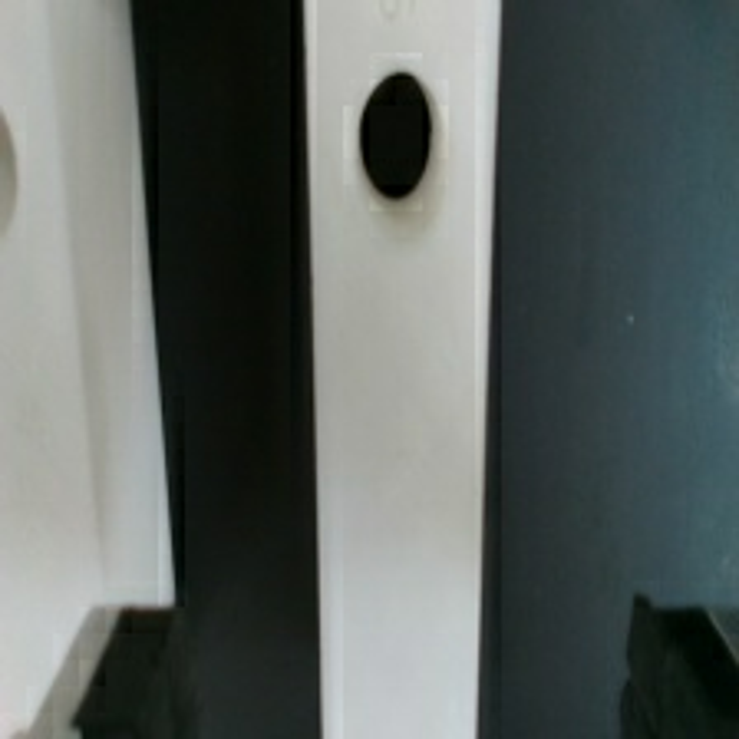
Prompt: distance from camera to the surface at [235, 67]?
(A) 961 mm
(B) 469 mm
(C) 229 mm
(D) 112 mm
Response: (D) 112 mm

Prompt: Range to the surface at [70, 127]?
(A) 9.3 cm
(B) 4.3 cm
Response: (A) 9.3 cm

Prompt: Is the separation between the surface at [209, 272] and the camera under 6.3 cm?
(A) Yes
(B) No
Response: (B) No

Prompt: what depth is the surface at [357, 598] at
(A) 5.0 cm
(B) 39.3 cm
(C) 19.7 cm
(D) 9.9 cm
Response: (D) 9.9 cm

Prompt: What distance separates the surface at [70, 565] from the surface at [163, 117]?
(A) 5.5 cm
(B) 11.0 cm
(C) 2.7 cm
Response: (A) 5.5 cm

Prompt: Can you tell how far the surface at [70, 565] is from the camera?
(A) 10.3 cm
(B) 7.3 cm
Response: (A) 10.3 cm

